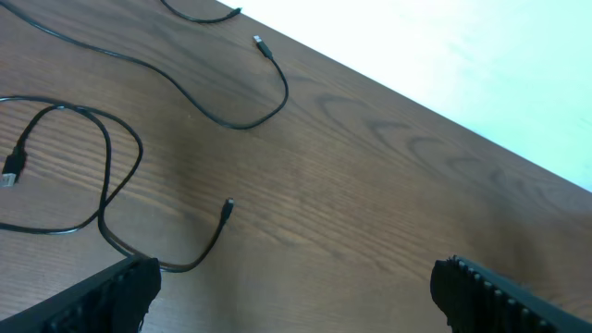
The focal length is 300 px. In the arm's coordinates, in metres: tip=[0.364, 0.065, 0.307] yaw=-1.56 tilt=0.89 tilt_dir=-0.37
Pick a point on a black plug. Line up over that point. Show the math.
Black plug: at (15, 161)
Going straight down, the gripper lands at: (187, 274)
Offset right in the picture ~ -0.196 m
Offset up in the picture ~ 0.114 m
Picture right, in the arm's axes = (cos(yaw), sin(yaw)) = (cos(-1.56), sin(-1.56)) = (0.011, -1.000)
Picture up, in the arm's axes = (-sin(yaw), cos(yaw)) = (1.000, 0.011)
Move = offset right * picture right + offset up * picture up = -0.196 * (0.011, -1.000) + 0.114 * (1.000, 0.011) = (0.112, 0.197) m
Target = tip + move = (0.364, 0.065) + (0.112, 0.197) = (0.476, 0.262) m
Distance to move = sqrt(0.112**2 + 0.197**2) = 0.227 m
Lined up before the move (within 0.02 m)? 0.227 >= 0.02, so no
